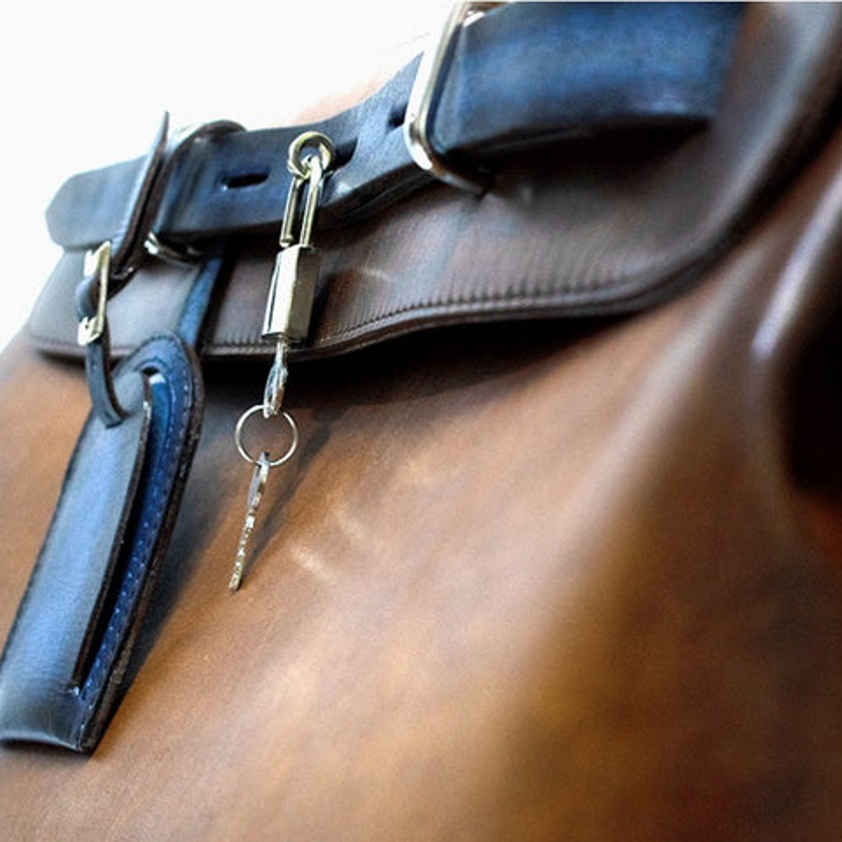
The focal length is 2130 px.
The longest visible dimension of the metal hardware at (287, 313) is 107 millimeters.
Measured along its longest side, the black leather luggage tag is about 101 millimeters.
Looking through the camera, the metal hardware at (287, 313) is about 484 millimeters away.
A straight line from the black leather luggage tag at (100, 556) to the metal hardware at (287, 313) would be 75 millimeters long.
